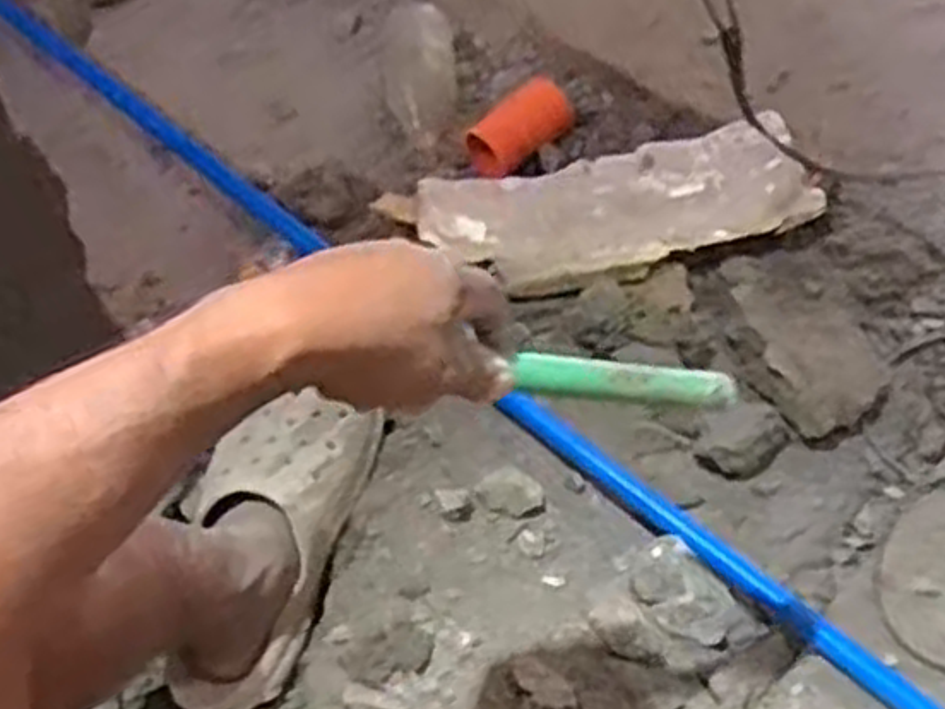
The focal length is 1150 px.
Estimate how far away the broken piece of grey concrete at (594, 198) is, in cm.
101.8
